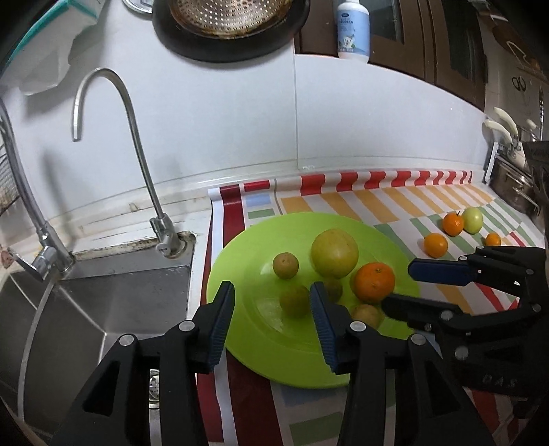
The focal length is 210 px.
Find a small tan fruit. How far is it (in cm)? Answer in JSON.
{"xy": [284, 263], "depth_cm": 20.8}
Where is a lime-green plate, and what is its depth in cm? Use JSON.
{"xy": [277, 345], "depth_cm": 15.5}
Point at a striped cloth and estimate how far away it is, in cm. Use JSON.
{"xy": [246, 409], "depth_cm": 11.9}
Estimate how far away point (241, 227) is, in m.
0.306
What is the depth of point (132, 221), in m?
0.331
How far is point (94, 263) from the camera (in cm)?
27.9
